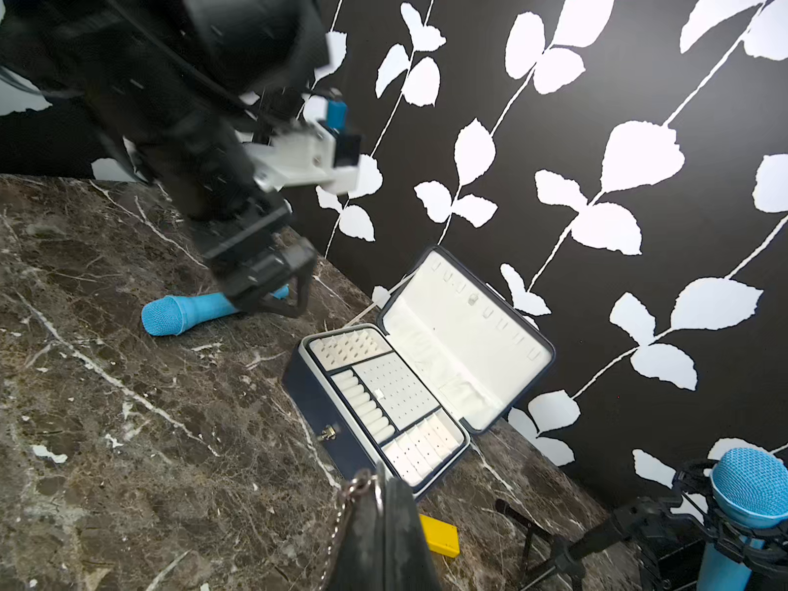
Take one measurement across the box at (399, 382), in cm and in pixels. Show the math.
Real size: about 30.6 cm
Edge pixels: (327, 451), (494, 292)
Apparent size = sqrt((494 - 327)^2 + (451 - 292)^2) = 231 px
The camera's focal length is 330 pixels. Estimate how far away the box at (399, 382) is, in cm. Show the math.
Distance from the camera = focal length * real size / apparent size = 330 * 30.6 / 231 = 43.7 cm
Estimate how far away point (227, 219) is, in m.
0.206
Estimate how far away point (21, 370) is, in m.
0.328
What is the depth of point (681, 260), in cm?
49.1
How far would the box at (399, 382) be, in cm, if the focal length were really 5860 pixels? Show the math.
Distance from the camera = focal length * real size / apparent size = 5860 * 30.6 / 231 = 776.3 cm
